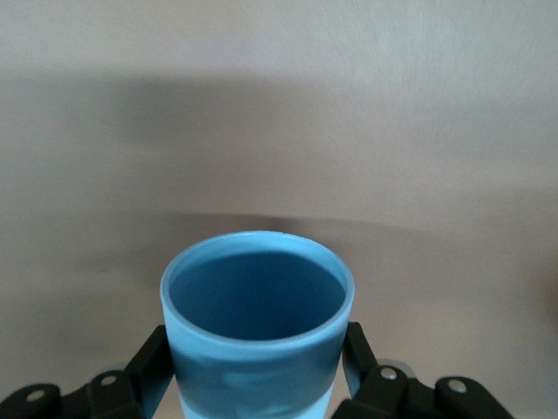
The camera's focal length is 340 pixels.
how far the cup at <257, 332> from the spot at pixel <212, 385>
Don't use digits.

three inches

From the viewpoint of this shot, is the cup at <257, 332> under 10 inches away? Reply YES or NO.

YES

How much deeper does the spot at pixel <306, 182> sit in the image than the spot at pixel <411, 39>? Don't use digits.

one inch

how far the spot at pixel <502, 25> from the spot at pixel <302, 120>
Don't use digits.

four inches

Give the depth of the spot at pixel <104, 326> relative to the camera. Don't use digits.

nine inches

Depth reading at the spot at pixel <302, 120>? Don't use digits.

seven inches

